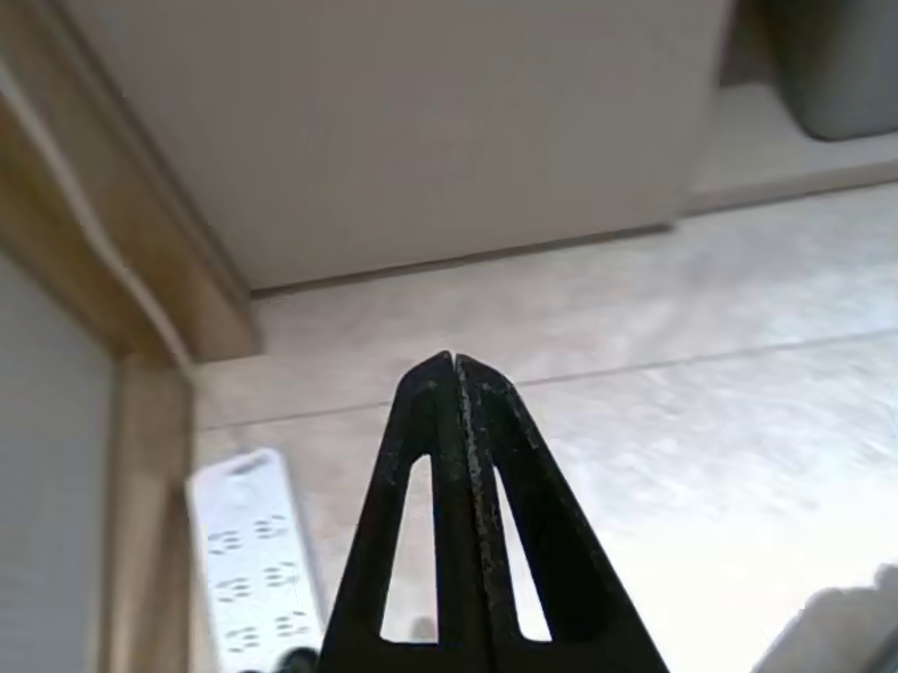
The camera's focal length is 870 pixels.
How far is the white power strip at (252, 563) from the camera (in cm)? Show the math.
Real span ≈ 18.1 cm
Endpoints: (230, 458), (274, 668)
Span in pixels = sqrt((274 - 230)^2 + (668 - 458)^2) = 215 px
Depth = focal length * real span / span in pixels = 870 * 18.1 / 215 = 73.2 cm
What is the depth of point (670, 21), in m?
0.561
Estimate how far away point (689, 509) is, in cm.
70.3
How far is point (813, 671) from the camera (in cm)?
64.1
